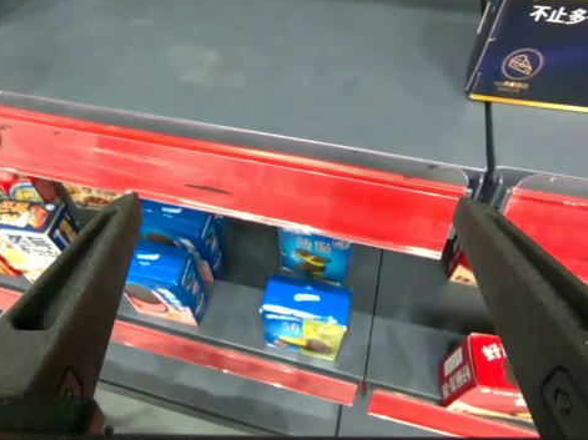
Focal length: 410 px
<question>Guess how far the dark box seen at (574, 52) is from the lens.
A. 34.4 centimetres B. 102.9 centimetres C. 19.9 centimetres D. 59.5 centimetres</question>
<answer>C</answer>
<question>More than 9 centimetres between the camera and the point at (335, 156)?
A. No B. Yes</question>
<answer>B</answer>
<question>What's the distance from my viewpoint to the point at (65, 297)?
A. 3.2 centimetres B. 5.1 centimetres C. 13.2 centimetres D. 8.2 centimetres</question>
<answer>D</answer>
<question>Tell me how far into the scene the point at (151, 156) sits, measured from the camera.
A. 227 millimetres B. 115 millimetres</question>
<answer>A</answer>
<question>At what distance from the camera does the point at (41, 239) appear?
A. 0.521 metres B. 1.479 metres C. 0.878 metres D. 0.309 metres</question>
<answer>A</answer>
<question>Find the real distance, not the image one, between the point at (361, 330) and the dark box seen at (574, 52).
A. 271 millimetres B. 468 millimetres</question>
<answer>B</answer>
